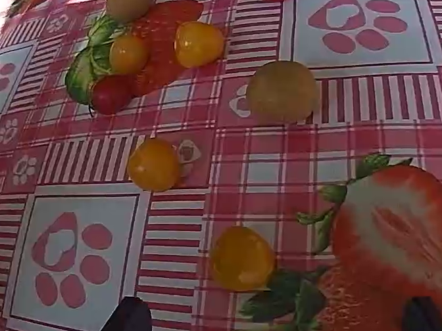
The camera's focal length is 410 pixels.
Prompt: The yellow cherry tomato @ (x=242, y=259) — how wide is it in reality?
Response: 2.1cm.

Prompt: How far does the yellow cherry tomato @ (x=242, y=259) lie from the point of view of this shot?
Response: 12.9cm.

